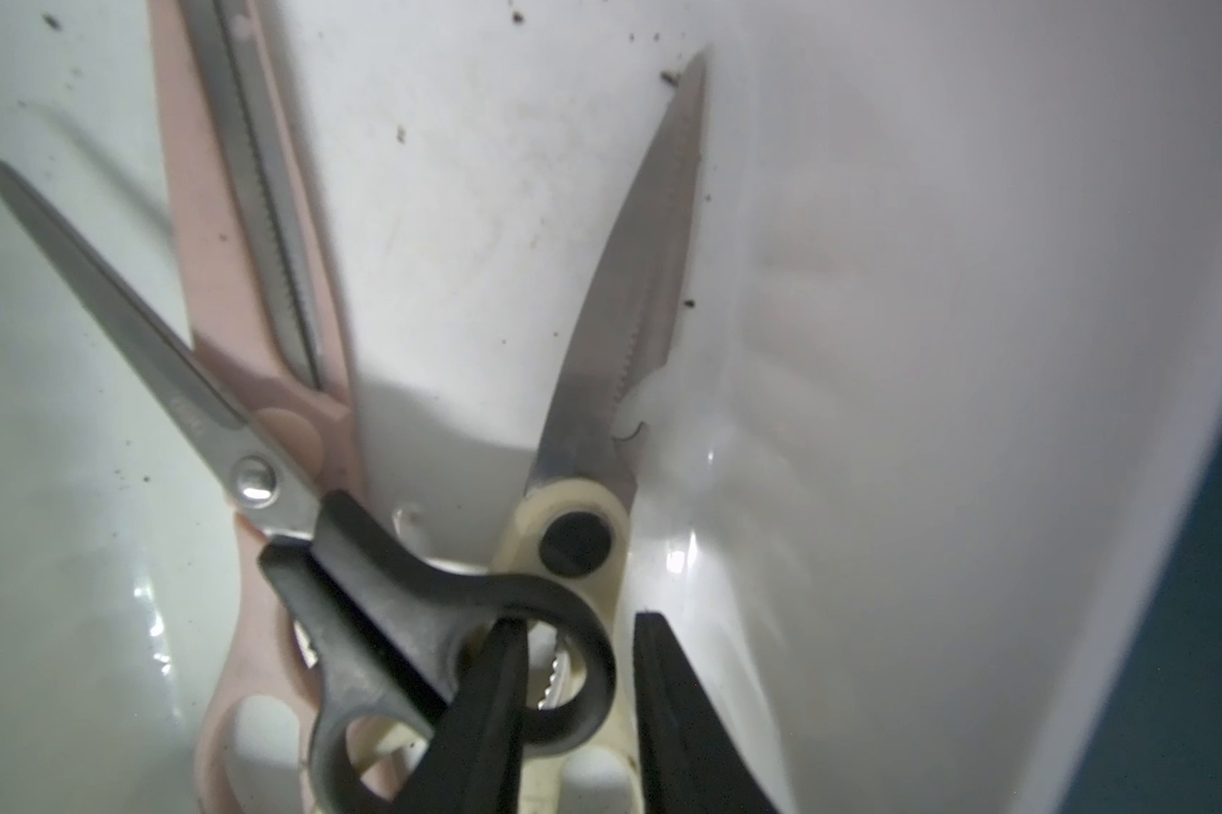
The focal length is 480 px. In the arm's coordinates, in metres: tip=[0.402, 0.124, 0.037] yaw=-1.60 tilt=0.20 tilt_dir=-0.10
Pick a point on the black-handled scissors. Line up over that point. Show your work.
Black-handled scissors: pixel (388, 594)
Spot straight below the gripper: (586, 655)
Error right in the image ~ -0.035 m
Error up in the image ~ 0.016 m
Image right, in the arm's axes = (cos(yaw), sin(yaw)) = (cos(-1.60), sin(-1.60)) = (-0.029, -1.000)
Image up, in the arm's axes = (-sin(yaw), cos(yaw)) = (1.000, -0.029)
Move = error right * image right + error up * image up = -0.035 * (-0.029, -1.000) + 0.016 * (1.000, -0.029) = (0.017, 0.035) m
Goal = tip + move = (0.402, 0.124) + (0.017, 0.035) = (0.419, 0.159) m
Distance to move = sqrt(0.017**2 + 0.035**2) = 0.039 m
Already lined up (within 0.02 m)? 0.039 >= 0.02, so no
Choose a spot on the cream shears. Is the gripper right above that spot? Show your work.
Cream shears: pixel (633, 312)
Spot straight below the gripper: (586, 655)
Error right in the image ~ 0.008 m
Error up in the image ~ 0.061 m
Image right, in the arm's axes = (cos(yaw), sin(yaw)) = (cos(-1.60), sin(-1.60)) = (-0.029, -1.000)
Image up, in the arm's axes = (-sin(yaw), cos(yaw)) = (1.000, -0.029)
Move = error right * image right + error up * image up = 0.008 * (-0.029, -1.000) + 0.061 * (1.000, -0.029) = (0.061, -0.010) m
Goal = tip + move = (0.402, 0.124) + (0.061, -0.010) = (0.463, 0.114) m
Distance to move = sqrt(0.061**2 + (-0.010)**2) = 0.062 m
Lined up (within 0.02 m)? 0.062 >= 0.02, so no
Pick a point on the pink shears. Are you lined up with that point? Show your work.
Pink shears: pixel (254, 267)
Spot straight below the gripper: (586, 655)
Error right in the image ~ -0.063 m
Error up in the image ~ 0.068 m
Image right, in the arm's axes = (cos(yaw), sin(yaw)) = (cos(-1.60), sin(-1.60)) = (-0.029, -1.000)
Image up, in the arm's axes = (-sin(yaw), cos(yaw)) = (1.000, -0.029)
Move = error right * image right + error up * image up = -0.063 * (-0.029, -1.000) + 0.068 * (1.000, -0.029) = (0.070, 0.061) m
Goal = tip + move = (0.402, 0.124) + (0.070, 0.061) = (0.472, 0.185) m
Distance to move = sqrt(0.070**2 + 0.061**2) = 0.093 m
Lined up (within 0.02 m)? 0.093 >= 0.02, so no
